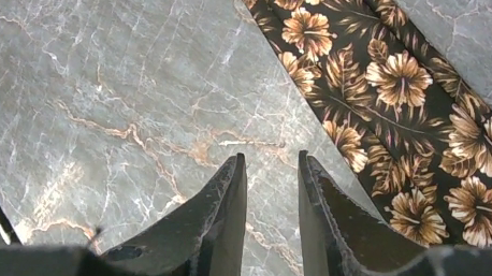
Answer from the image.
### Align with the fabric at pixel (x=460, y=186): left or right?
right

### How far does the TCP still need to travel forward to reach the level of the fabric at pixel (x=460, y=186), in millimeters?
~11 mm

